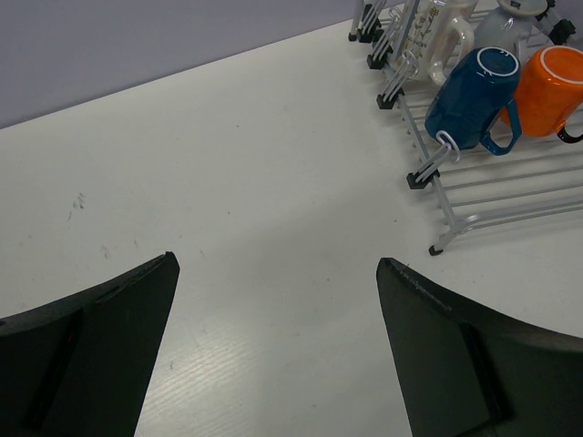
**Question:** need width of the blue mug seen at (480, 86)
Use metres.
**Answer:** 0.088 m

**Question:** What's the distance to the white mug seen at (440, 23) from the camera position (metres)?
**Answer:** 0.453 m

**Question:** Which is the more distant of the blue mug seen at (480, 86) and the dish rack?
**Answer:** the dish rack

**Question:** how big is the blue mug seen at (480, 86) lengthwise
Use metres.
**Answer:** 0.126 m

